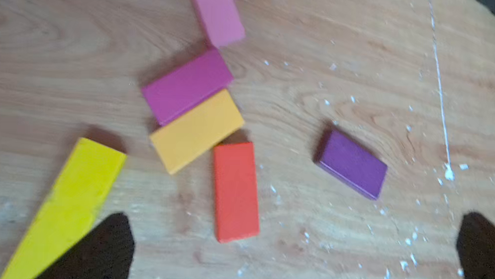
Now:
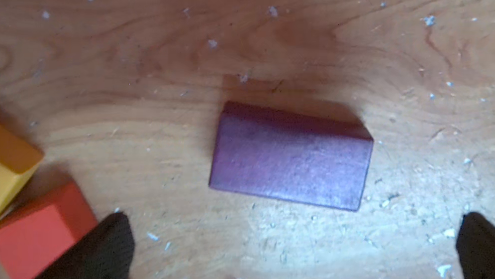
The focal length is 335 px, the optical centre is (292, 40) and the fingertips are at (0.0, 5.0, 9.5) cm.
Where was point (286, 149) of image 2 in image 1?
[355, 157]
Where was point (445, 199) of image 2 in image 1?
[408, 219]
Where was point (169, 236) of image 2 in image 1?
[281, 192]
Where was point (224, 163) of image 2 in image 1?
[328, 153]
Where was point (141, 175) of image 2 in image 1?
[279, 152]
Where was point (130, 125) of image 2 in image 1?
[282, 125]
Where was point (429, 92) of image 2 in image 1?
[405, 160]
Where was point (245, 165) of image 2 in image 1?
[336, 159]
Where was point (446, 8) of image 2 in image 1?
[415, 125]
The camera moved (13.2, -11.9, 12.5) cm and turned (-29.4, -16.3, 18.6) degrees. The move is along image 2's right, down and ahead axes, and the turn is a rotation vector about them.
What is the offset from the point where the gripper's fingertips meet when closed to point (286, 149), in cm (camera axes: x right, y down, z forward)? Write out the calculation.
In image 1: (355, 157)
Lens distortion: small
Without the rotation = (355, 157) rotated by (29.4, 16.3, -18.6) degrees = (468, -61)
Disparity in y = -61 - 149 = -210 px
Pixels from centre = -61 - 40 = -101 px
Depth = (focal length * move down - pixels from centre * move ahead) / disparity = (335 * (-11.9) - (-101) * 12.5) / (-210) = (-3986.5 - (-1262.5)) / (-210) = -2724 / (-210) = 13.0 cm
Right of the camera ~ -0.2 cm
Down from the camera ~ 3.9 cm
Offset = (right, down, depth) - fingertips = (-0.2, 3.9, 13.0) - (0.0, 5.0, 9.5) = (-0.2, -1.1, 3.5) cm
Between the fingers? no
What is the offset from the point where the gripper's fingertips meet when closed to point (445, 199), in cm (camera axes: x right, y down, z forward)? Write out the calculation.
In image 1: (408, 219)
Lens distortion: small
Without the rotation = (408, 219) rotated by (29.4, 16.3, -18.6) degrees = (539, -17)
Disparity in y = -17 - 199 = -216 px
Pixels from centre = -17 - 40 = -57 px
Depth = (focal length * move down - pixels from centre * move ahead) / disparity = (335 * (-11.9) - (-57) * 12.5) / (-216) = (-3986.5 - (-712.5)) / (-216) = -3274 / (-216) = 15.2 cm
Right of the camera ~ 7.0 cm
Down from the camera ~ 6.7 cm
Offset = (right, down, depth) - fingertips = (7.0, 6.7, 15.2) - (0.0, 5.0, 9.5) = (7.0, 1.7, 5.7) cm
Between the fingers? no
